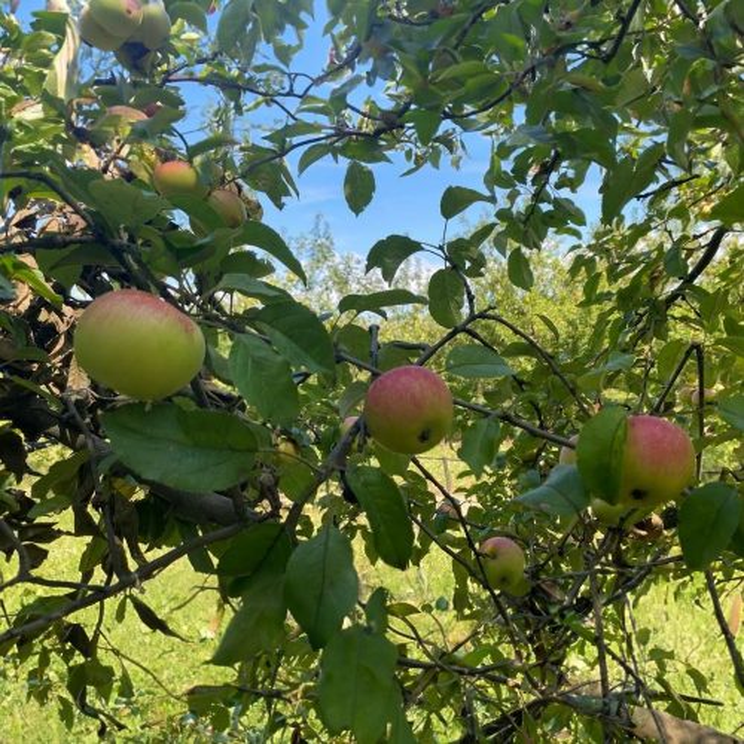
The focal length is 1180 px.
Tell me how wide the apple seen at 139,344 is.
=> 7.2 cm
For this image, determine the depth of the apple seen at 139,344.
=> 64.9 cm
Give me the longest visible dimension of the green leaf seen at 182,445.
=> 8.0 cm
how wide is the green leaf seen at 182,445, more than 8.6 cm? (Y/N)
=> N
